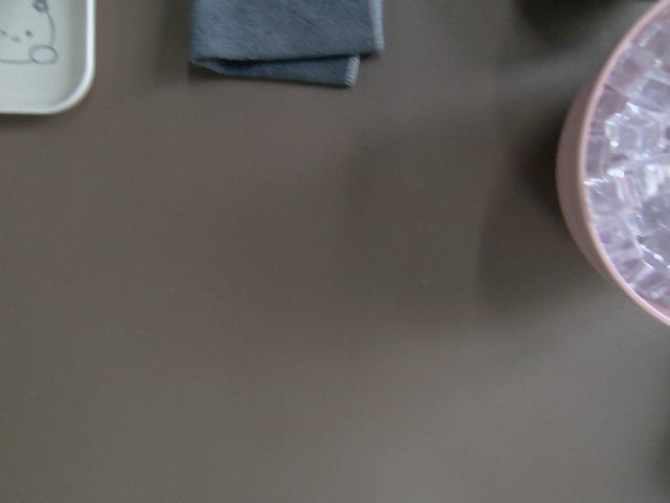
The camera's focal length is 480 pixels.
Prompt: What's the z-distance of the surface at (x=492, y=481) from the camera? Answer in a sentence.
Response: The scene depth at the surface at (x=492, y=481) is 36.1 centimeters.

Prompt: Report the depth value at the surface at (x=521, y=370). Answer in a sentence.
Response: The surface at (x=521, y=370) has a depth from the camera of 35.3 centimeters.

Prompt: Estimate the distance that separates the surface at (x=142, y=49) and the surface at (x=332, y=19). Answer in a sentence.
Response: Measured in 3D, the distance from the surface at (x=142, y=49) to the surface at (x=332, y=19) is 13.2 centimeters.

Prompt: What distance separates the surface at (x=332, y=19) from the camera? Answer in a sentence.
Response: In camera coordinates, the surface at (x=332, y=19) has a depth of 32.1 centimeters.

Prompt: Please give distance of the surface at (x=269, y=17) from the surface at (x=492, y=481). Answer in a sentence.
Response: The surface at (x=269, y=17) and the surface at (x=492, y=481) sit about 36.6 centimeters from each other.

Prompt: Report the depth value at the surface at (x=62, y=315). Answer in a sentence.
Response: The scene depth at the surface at (x=62, y=315) is 35.2 centimeters.

